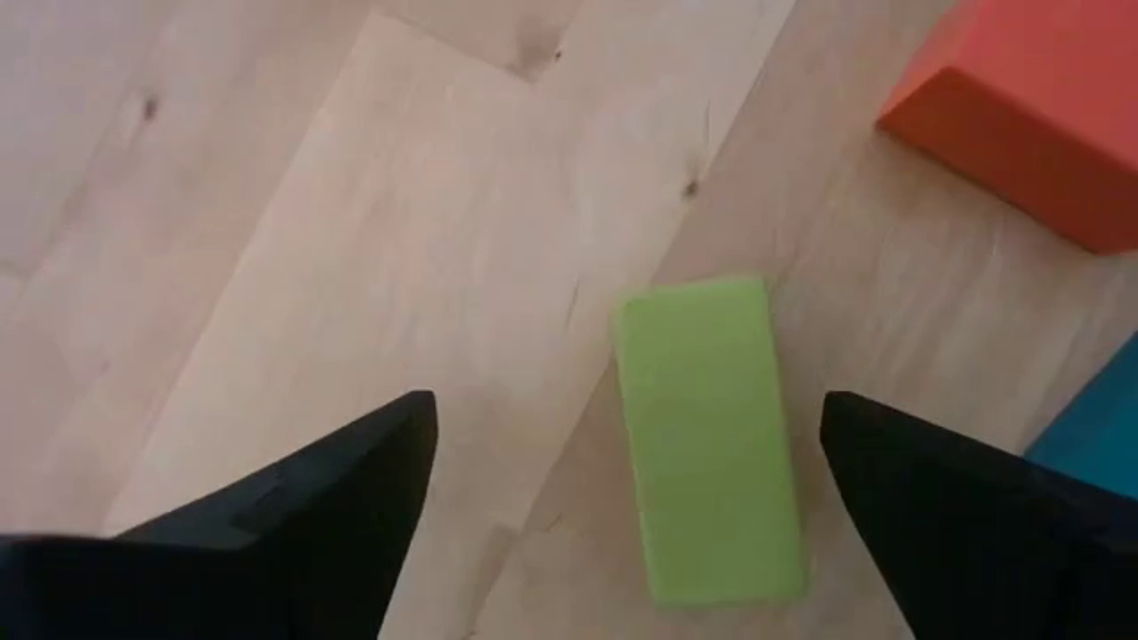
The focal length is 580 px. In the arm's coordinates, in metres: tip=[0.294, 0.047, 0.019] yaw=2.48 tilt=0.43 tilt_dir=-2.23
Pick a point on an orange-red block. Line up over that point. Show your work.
Orange-red block: pixel (1014, 100)
Where the gripper would land: (627, 426)
Gap right in the picture ≈ 0.074 m
Gap up in the picture ≈ 0.061 m
Picture right, in the arm's axes = (cos(yaw), sin(yaw)) = (cos(2.48), sin(2.48)) = (-0.789, 0.614)
Picture up, in the arm's axes = (-sin(yaw), cos(yaw)) = (-0.614, -0.789)
Move = gap right × picture right + gap up × picture up = 0.074 × (-0.789, 0.614) + 0.061 × (-0.614, -0.789) = (-0.096, -0.003) m
New position = tip + move = (0.294, 0.047) + (-0.096, -0.003) = (0.198, 0.044) m
Length of the move = √((-0.096)² + (-0.003)²) = 0.096 m
Lined up to begin with (within 0.02 m)? 0.096 ≥ 0.02, so no
